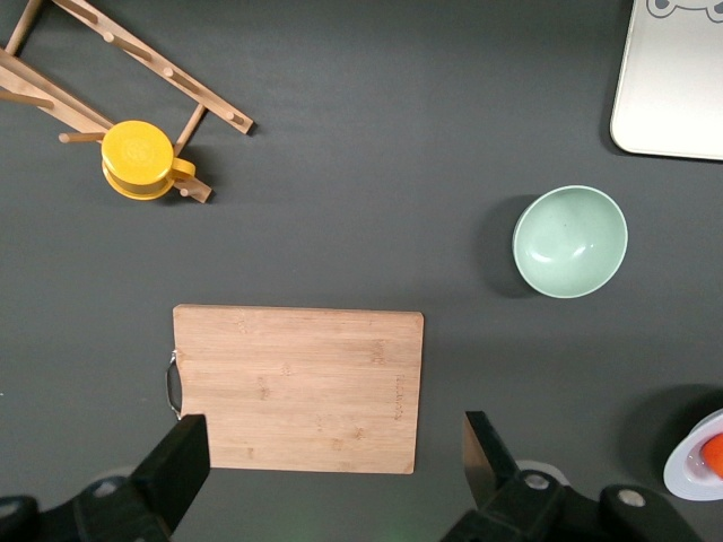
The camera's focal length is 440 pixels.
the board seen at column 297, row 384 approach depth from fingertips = 423 millimetres
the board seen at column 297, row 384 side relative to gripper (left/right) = Left
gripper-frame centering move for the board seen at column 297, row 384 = 82 millimetres left and 124 millimetres down
